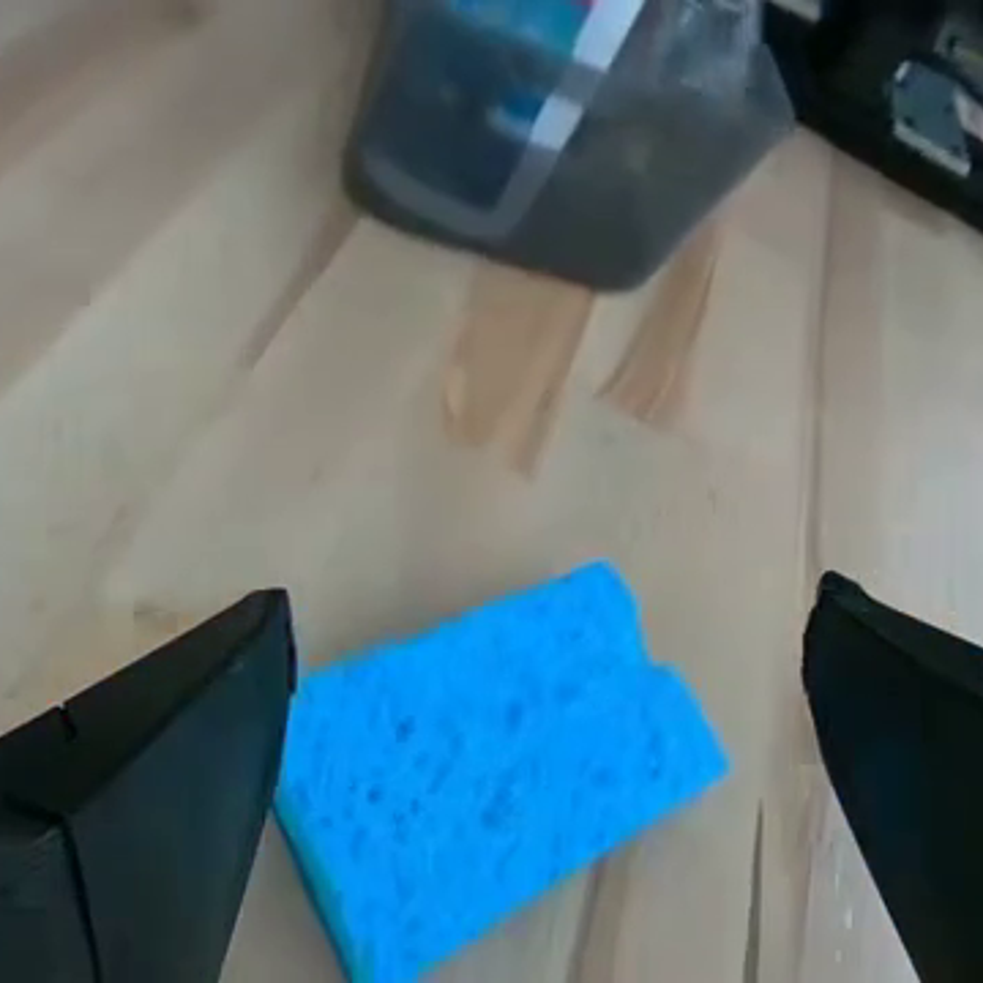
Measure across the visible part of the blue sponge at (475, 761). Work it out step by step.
Physical size ≈ 6.3 cm
Edge pixels: (399, 639), (554, 887)
Size in the image = √((554 − 399)² + (887 − 639)²) = 292 px
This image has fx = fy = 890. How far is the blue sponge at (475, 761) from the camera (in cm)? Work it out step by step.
Distance = focal length × physical size ÷ size in the image = 890 × 6.3 ÷ 292 = 19.2 cm
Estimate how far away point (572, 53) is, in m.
0.258
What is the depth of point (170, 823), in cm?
7.2
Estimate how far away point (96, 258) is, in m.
0.253
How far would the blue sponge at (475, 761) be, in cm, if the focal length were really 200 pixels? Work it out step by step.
Distance = focal length × physical size ÷ size in the image = 200 × 6.3 ÷ 292 = 4.3 cm
